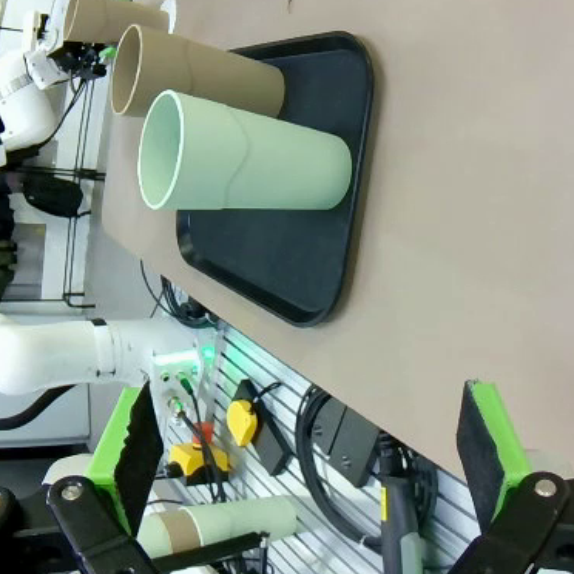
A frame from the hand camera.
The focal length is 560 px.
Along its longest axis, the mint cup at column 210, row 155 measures 17.2 centimeters.
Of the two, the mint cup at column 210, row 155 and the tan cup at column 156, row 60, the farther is the tan cup.
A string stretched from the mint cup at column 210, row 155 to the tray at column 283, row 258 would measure 19.1 centimeters.
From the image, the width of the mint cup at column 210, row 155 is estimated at 7.2 centimeters.
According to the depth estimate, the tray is 54.5 centimeters from the camera.
